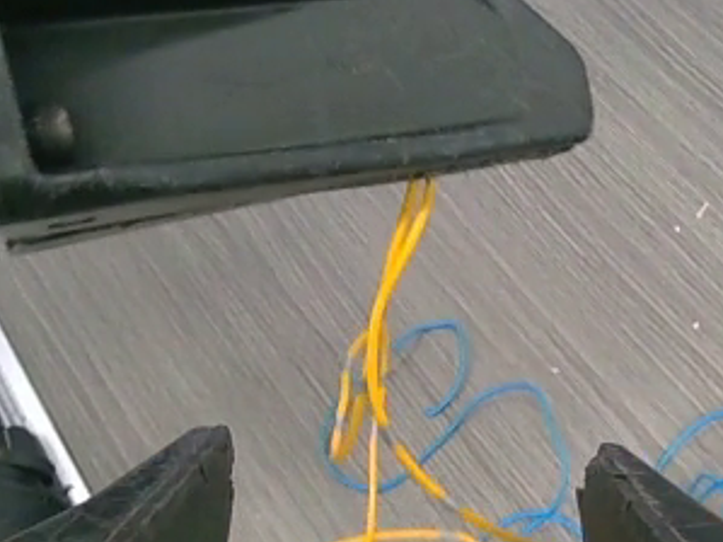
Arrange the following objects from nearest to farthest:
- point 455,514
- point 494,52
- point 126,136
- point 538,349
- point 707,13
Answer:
point 126,136, point 494,52, point 455,514, point 538,349, point 707,13

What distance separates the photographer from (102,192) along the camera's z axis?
0.313 ft

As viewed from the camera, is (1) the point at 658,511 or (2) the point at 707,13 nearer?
(1) the point at 658,511

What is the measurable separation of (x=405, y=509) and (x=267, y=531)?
0.211ft

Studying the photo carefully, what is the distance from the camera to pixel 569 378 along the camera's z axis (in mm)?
446

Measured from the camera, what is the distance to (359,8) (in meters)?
0.116

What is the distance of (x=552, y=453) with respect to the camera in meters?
0.429

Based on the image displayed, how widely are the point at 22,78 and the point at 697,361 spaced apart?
39.8 cm

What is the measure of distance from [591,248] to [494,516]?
0.148m

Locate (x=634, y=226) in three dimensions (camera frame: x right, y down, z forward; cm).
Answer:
(14.1, -2.3, 48.3)

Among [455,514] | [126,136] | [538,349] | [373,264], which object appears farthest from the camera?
[373,264]

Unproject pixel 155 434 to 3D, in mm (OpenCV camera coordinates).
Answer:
(-100, 80, 465)

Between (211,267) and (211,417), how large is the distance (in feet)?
0.279

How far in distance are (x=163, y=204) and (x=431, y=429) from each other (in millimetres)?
355

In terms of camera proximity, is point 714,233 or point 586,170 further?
point 586,170

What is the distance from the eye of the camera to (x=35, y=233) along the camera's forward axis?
0.099 meters

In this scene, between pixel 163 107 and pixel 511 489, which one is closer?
pixel 163 107

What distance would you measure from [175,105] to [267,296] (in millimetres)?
391

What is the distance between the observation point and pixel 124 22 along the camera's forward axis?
10.4cm

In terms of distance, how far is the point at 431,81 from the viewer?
0.390 ft

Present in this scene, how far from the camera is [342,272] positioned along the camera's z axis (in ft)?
1.622

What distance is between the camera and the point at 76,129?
0.327ft

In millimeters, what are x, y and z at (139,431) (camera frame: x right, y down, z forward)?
(-109, 79, 466)
